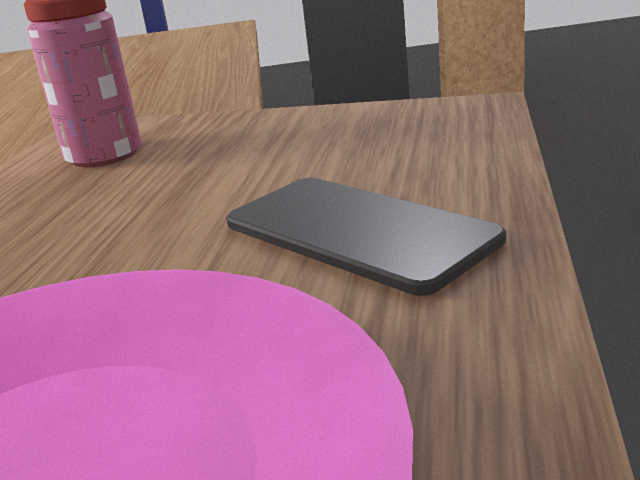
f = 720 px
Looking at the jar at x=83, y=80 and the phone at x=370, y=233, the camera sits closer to the phone.
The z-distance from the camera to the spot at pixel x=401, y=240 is 38.4 cm.
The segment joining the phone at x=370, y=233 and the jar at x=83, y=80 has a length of 28.4 cm.
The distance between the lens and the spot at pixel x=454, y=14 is 302.7 cm.
